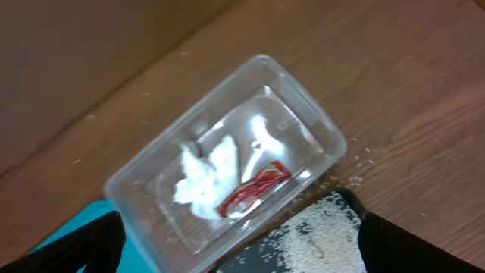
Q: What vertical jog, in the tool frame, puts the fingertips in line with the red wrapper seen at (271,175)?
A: Down: 16.0cm.
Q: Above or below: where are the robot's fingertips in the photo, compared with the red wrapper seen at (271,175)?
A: Below.
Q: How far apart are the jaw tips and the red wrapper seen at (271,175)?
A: Roughly 32.2cm.
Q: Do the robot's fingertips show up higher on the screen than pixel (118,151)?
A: No.
